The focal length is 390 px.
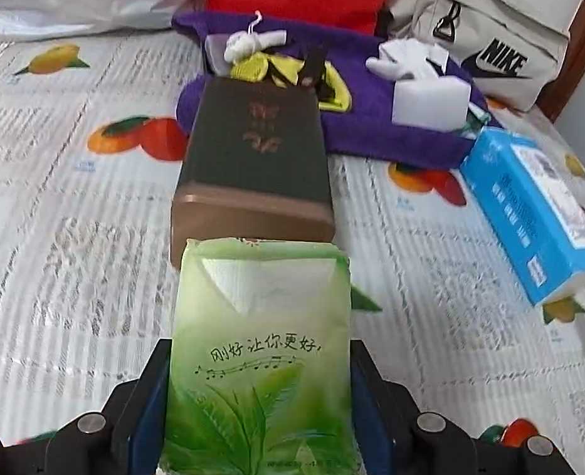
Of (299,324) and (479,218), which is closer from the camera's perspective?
(299,324)

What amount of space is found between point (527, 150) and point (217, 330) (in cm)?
33.7

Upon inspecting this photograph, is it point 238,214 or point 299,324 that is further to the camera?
point 238,214

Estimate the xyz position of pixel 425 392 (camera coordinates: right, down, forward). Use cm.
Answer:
(8.0, 9.0, 20.5)

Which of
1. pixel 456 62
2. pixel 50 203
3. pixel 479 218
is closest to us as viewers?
pixel 50 203

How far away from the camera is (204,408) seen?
9.2 cm

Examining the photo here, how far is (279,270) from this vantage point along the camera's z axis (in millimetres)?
114

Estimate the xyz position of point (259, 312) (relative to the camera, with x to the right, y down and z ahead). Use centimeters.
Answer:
(-0.9, 2.1, 10.7)

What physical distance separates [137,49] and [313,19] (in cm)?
22.5

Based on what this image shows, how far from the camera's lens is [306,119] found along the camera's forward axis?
0.230 metres

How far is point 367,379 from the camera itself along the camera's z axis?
0.095m

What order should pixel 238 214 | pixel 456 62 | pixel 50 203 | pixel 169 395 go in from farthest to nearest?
1. pixel 456 62
2. pixel 50 203
3. pixel 238 214
4. pixel 169 395

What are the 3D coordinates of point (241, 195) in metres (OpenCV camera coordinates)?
(-0.023, -0.019, 0.176)

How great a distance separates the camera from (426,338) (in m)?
0.229

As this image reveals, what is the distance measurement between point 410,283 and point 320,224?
0.102 m

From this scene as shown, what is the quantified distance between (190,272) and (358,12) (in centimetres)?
46.1

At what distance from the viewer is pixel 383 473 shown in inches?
2.80

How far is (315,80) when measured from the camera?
0.328 metres

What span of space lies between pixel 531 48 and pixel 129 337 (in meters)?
0.656

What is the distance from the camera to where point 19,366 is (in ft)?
0.496

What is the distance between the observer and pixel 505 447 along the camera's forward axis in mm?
71

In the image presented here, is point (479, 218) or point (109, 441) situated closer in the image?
point (109, 441)

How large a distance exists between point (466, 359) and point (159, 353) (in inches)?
7.98
